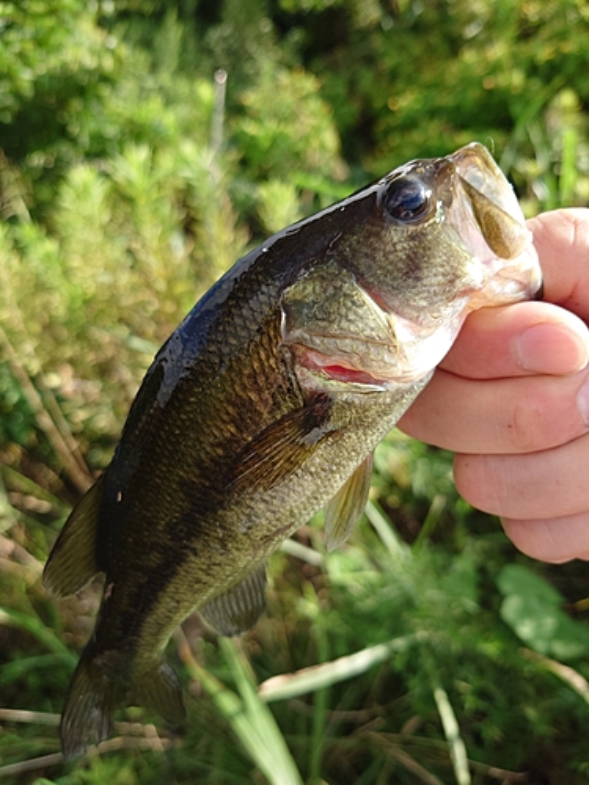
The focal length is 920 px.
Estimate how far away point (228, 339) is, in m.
0.305
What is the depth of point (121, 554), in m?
0.338
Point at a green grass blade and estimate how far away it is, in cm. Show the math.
Position in the image: (332, 671)
Opposite edges: (259, 696), (421, 636)
Size in pixels = sqrt((421 - 259)**2 + (696 - 636)**2) = 173 px
True size ~ 8.0 cm
Distance = focal length * true size / size in pixels = 920 * 8.0 / 173 = 42.5 cm
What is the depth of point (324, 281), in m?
0.301
